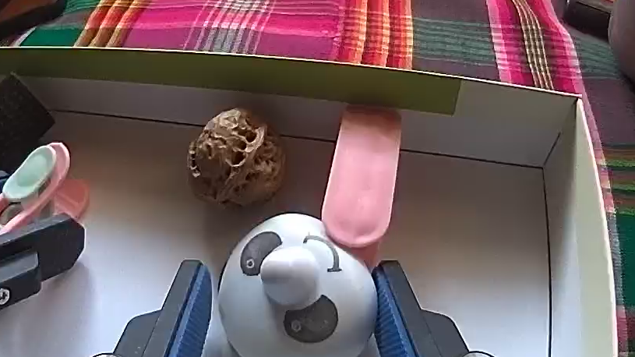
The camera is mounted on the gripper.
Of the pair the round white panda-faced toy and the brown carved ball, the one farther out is the brown carved ball.
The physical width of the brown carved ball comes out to one inch.
